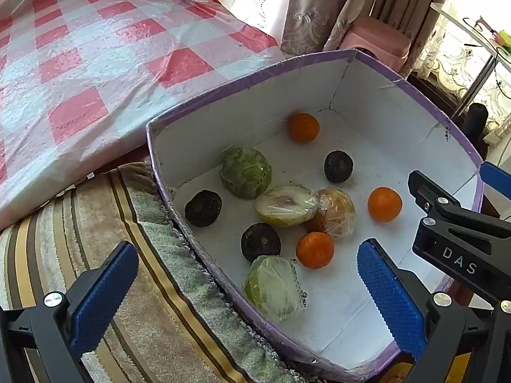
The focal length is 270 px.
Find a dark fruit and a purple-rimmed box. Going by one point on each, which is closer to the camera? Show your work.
Dark fruit: pixel (201, 210), depth ≈ 26.5 cm
Purple-rimmed box: pixel (370, 114), depth ≈ 36.0 cm
Compare the depths: 26.5 < 36.0
Closer: dark fruit
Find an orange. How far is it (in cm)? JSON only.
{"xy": [315, 248], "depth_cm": 24.6}
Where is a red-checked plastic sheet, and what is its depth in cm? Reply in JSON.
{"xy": [37, 71], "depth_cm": 23.9}
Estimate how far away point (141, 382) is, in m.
0.093
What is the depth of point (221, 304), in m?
0.155
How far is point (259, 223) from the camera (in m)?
0.264
